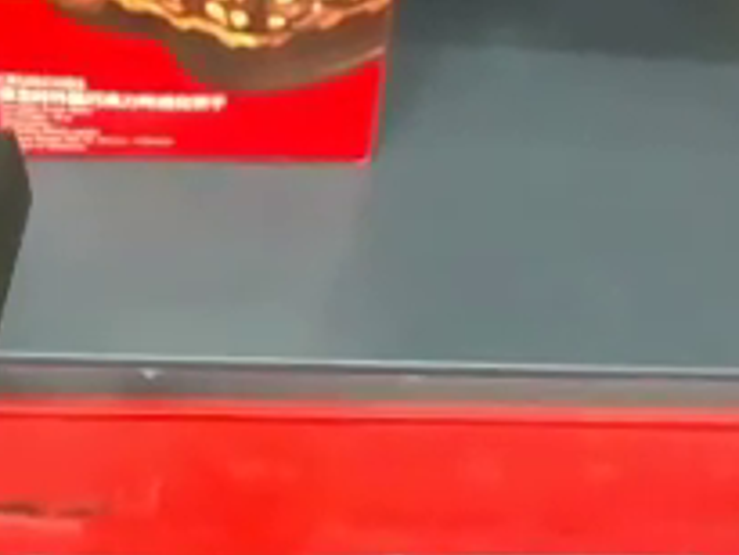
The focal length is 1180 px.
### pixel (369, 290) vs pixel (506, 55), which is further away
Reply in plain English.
Pixel (506, 55) is the farther one.

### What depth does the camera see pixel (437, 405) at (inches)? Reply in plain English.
Estimated at 10.2 inches.

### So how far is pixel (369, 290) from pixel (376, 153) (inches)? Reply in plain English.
Roughly 2.2 inches.

